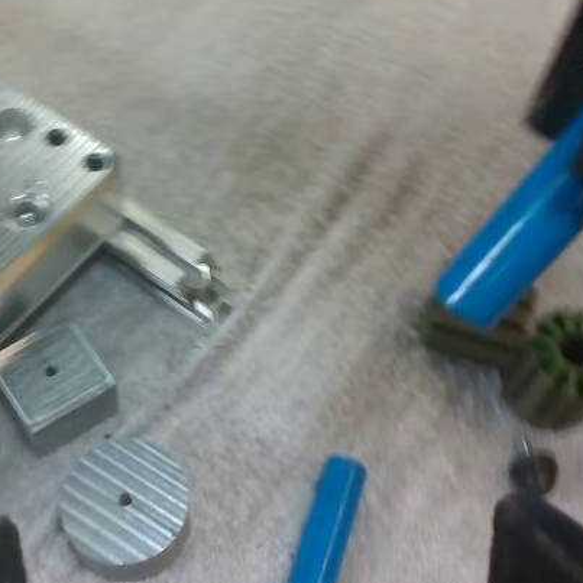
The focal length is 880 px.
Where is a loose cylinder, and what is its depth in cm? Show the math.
Position in the image: (324, 533)
Edge pixels: (301, 532), (346, 545)
Span in pixels = √((346 - 301)² + (545 - 532)²) = 47 px
True span ≈ 1.8 cm
Distance from the camera = focal length × true span / span in pixels = 880 × 1.8 / 47 = 33.7 cm
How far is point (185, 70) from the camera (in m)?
0.49
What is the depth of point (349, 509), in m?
0.35
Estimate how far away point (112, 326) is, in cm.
40.6
